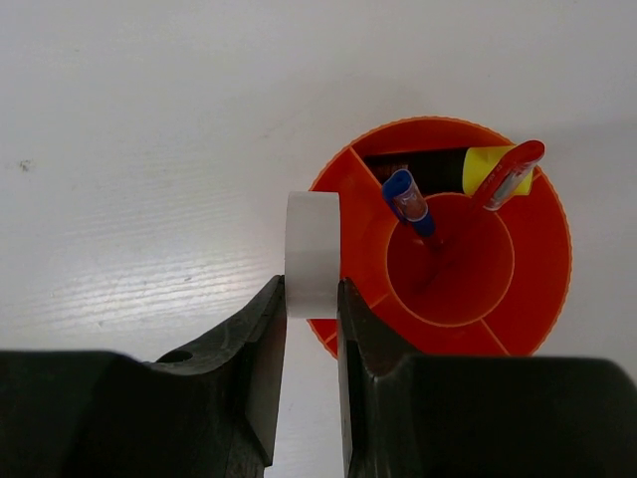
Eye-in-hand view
What's the depth of point (530, 107) in this frame? (in inches) A rough figure will do. Answer: 12
Please tell me the depth of point (284, 398) as seen from the camera. (in inches) A rough figure will do. Answer: 12
Report the depth value at point (552, 40). (in inches) A rough figure will do. Answer: 12
how far is point (168, 60) from point (475, 101) in real life
(in inches) A rough figure will do. Answer: 9
Could you estimate how far point (168, 60) is from the camera? (in inches) A rough figure will do. Answer: 12
Point (475, 101) — depth? (in inches) A rough figure will do. Answer: 12
I want to know how far point (105, 84) is from the camera. (in inches) A rough figure will do. Answer: 11
distance from camera to point (514, 28)? (in inches) A rough figure will do. Answer: 12
